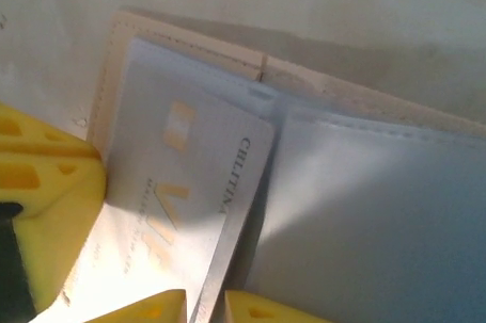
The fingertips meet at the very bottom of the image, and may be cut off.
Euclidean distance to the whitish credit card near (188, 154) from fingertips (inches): 1.5
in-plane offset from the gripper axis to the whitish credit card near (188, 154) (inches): left 0.2 and up 1.0
